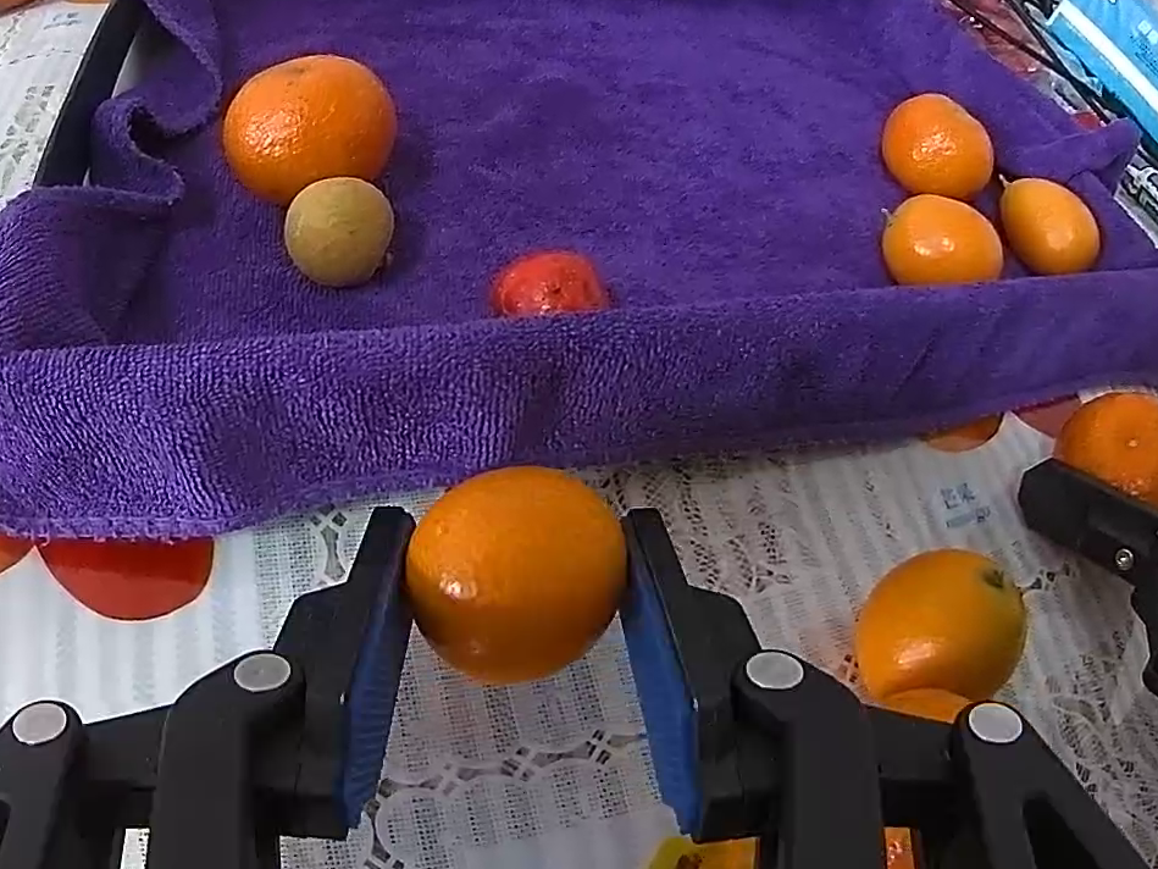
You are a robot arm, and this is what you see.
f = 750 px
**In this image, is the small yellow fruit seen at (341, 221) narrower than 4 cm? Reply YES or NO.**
YES.

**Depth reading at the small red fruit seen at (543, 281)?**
14.8 cm.

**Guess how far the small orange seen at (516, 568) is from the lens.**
9.7 cm.

